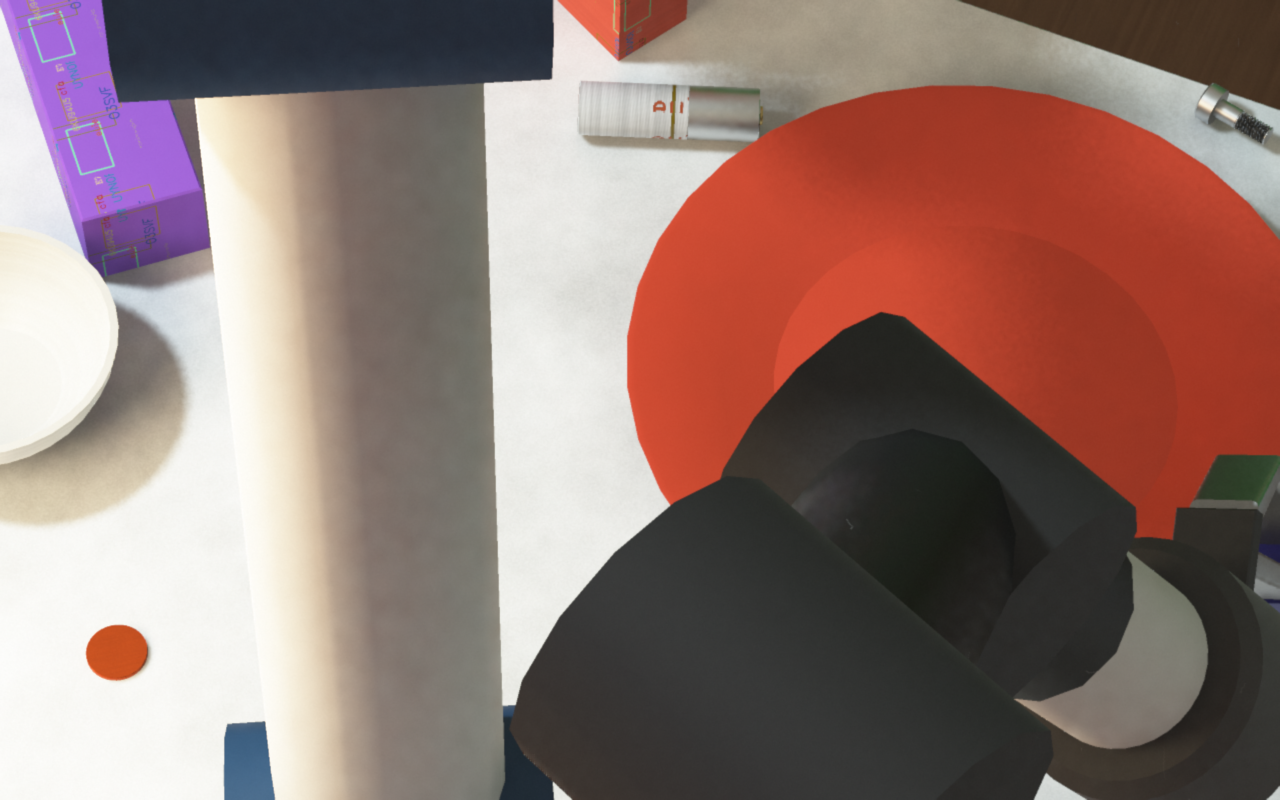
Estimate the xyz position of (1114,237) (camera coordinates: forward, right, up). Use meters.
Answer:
(1.354, 0.180, 0.062)

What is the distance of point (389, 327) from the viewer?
85.3 centimetres

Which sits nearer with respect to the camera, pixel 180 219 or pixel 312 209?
pixel 312 209

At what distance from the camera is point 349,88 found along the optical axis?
31.02 inches

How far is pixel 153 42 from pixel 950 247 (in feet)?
2.072

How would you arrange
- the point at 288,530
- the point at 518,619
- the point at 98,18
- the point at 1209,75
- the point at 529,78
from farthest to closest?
the point at 1209,75 → the point at 98,18 → the point at 518,619 → the point at 288,530 → the point at 529,78

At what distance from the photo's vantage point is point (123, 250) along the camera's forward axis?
1.332 m

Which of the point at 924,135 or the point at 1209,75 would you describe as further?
the point at 1209,75

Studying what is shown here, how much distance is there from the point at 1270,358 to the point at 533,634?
29.3 cm

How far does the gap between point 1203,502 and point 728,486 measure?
1.267 feet

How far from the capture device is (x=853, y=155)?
136.4cm

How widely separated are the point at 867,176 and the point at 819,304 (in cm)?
5.8

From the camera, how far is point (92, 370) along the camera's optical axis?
130.0cm

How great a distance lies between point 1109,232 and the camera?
1.355 m

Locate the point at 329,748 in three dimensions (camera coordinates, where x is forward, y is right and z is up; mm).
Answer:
(980, -85, -96)

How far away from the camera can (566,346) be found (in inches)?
52.38

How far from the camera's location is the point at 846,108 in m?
1.368
